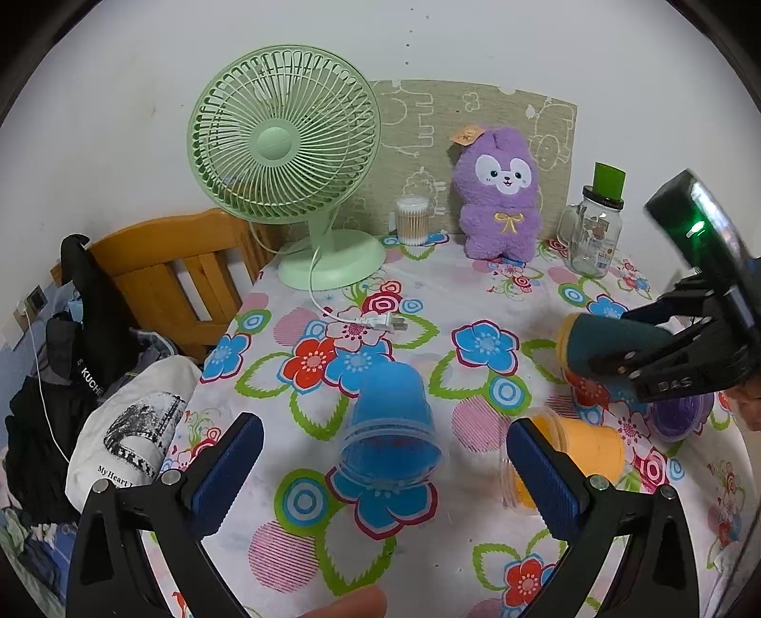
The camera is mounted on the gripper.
Of the green fan at pixel x=284, y=131 and the purple plush toy at pixel x=495, y=174, which is a longer way from the camera?
A: the green fan
B: the purple plush toy
Answer:
B
Width of the cotton-swab jar at pixel x=410, y=207 please.
A: 5.3 centimetres
B: 10.7 centimetres
C: 1.3 centimetres
D: 2.6 centimetres
Answer:
A
Tell me how far into the scene the cotton-swab jar at pixel x=410, y=207 sits, measured from the camera.
A: 44.1 centimetres
B: 20.9 centimetres
C: 197.4 centimetres
D: 93.3 centimetres
Answer:
A
If I'm looking through this camera, how far away is the blue cup at pixel x=389, y=449?
A: 11.8 centimetres
B: 6.3 centimetres
C: 22.1 centimetres
Answer:
C
